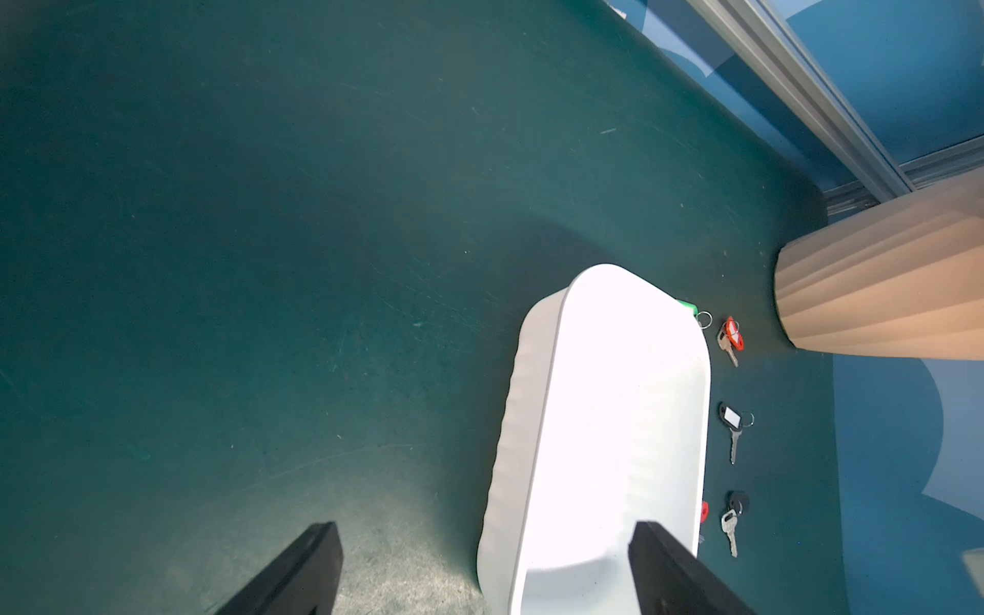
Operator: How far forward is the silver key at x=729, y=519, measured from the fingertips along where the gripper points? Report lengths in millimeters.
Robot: Approx. 186 millimeters
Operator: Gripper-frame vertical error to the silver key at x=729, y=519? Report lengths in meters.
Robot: Down by 0.268 meters
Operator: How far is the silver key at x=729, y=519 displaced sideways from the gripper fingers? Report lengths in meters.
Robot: Right by 0.271 meters
